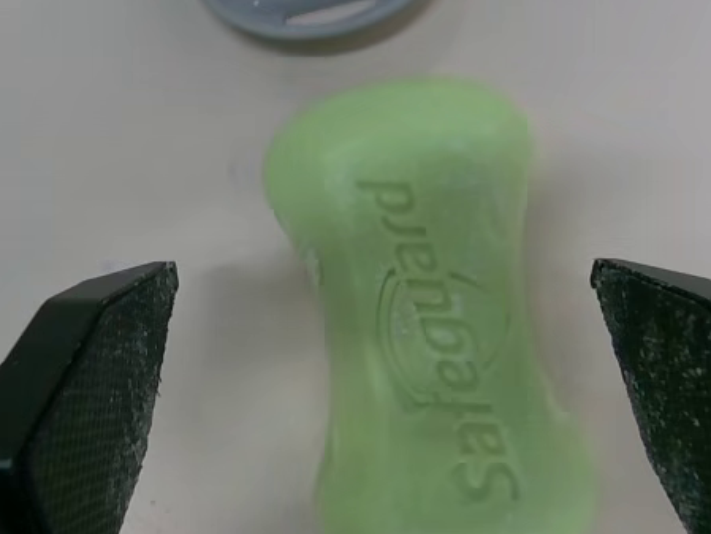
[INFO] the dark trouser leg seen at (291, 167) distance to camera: not in this picture
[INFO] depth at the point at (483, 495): 10 centimeters
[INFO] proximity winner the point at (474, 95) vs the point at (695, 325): the point at (695, 325)
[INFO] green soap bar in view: true
